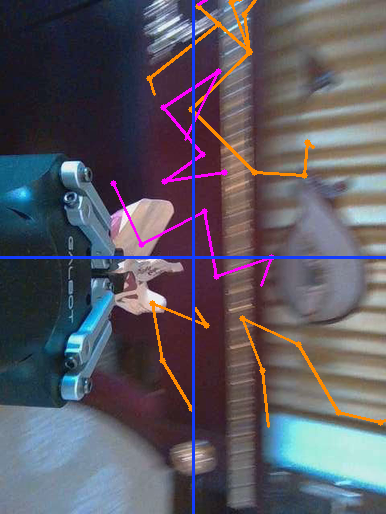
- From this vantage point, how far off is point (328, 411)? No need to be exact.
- 2.4 metres
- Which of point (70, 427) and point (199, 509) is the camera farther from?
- Point (199, 509)
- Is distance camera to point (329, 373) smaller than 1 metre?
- Nope
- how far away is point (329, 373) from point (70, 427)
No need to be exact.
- 2.0 metres
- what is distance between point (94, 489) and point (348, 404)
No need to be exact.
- 1.9 metres
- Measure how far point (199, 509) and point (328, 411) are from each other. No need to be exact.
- 1.2 metres
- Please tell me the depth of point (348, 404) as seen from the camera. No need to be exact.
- 2.4 metres
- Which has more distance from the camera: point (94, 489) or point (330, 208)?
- Point (330, 208)
